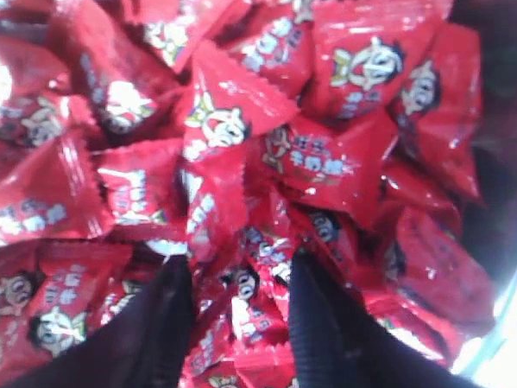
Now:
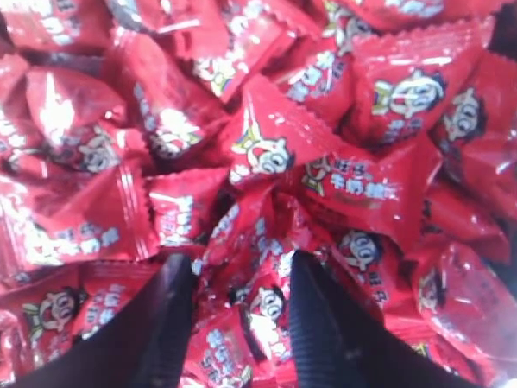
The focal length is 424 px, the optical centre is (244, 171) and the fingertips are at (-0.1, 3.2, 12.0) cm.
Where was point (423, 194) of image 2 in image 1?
[380, 171]
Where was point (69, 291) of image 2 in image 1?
[25, 275]
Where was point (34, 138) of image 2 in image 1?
out of view
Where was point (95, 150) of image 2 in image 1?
[40, 124]
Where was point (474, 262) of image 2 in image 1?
[431, 227]
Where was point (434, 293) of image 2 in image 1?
[394, 262]
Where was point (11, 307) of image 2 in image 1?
out of view
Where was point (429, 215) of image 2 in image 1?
[385, 192]
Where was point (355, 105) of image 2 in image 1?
[313, 77]
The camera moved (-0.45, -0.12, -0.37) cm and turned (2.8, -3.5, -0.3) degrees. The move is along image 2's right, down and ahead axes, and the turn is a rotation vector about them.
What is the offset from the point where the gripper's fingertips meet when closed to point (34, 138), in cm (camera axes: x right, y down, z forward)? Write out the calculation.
In image 1: out of view, so can't triangulate
Depth ≈ 11.3 cm
Right of the camera = (x - centre x) · depth / focal length = (34 - 244) · 11.3 / 424 = -5.6 cm
Down from the camera = (y - centre y) · depth / focal length = (138 - 171) · 11.3 / 424 = -0.9 cm
From the fingertips = (right, down, depth) - fingertips = (-5.6, -0.9, 11.3) - (-0.1, 3.2, 12.0) = (-5.5, -4.1, -0.7) cm
Would closing now pinch that exact spot? no
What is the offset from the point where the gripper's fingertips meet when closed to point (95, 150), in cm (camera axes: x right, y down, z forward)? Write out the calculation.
In image 1: (40, 124)
Lens distortion: small
Corrected for the turn = (40, 124) rotated by (-2.8, 3.5, 0.3) degrees = (72, 145)
Shift in x = 72 - 95 = -23 px
Pixels from centre = 72 - 244 = -172 px
Depth = (focal length · move right - pixels from centre · move ahead) / shift = (424 · (-0.45) - (-172) · (-0.37)) / (-23) = (-190.8 - 63.64) / (-23) = -254.44 / (-23) = 11.1 cm
Right of the camera = (x - centre x) · depth / focal length = (95 - 244) · 11.1 / 424 = -3.9 cm
Down from the camera = (y - centre y) · depth / focal length = (150 - 171) · 11.1 / 424 = -0.5 cm
From the fingertips = (right, down, depth) - fingertips = (-3.9, -0.5, 11.1) - (-0.1, 3.2, 12.0) = (-3.8, -3.7, -0.9) cm
Would closing now pinch that exact spot? no
